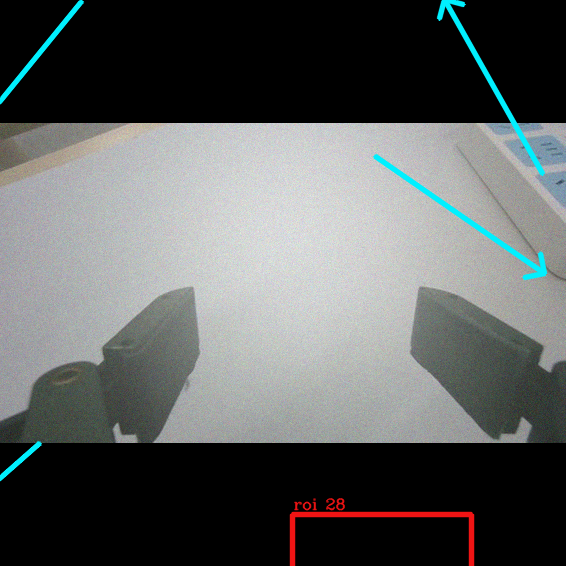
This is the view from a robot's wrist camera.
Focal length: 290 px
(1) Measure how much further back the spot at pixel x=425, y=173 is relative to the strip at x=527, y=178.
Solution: Approx. 6.1 cm.
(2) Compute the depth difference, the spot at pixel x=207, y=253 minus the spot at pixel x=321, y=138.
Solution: Approx. -8.1 cm.
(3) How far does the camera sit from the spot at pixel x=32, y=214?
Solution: Approx. 27.0 cm.
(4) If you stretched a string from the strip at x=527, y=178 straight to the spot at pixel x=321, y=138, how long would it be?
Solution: Approx. 18.4 cm.
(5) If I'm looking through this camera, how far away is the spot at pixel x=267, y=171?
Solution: Approx. 27.5 cm.
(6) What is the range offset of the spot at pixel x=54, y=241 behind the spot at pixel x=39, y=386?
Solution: Approx. 18.5 cm.
